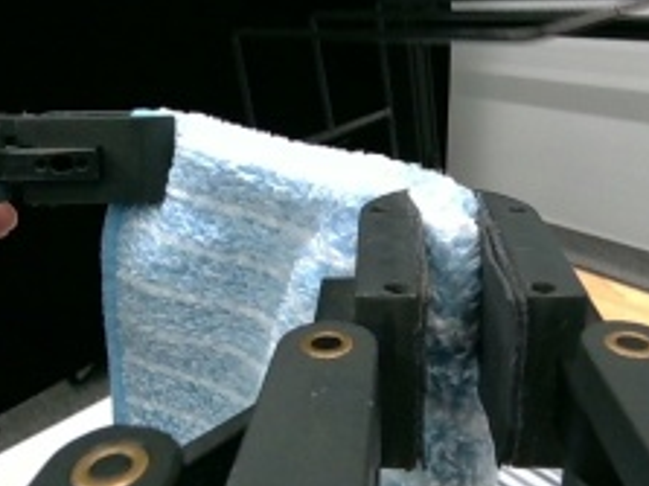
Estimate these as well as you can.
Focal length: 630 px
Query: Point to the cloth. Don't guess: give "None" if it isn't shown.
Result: column 449, row 321
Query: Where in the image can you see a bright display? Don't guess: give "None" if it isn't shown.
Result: None
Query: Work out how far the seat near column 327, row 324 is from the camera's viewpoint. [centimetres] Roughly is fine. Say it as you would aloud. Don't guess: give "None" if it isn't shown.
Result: None
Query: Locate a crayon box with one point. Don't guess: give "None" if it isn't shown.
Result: None
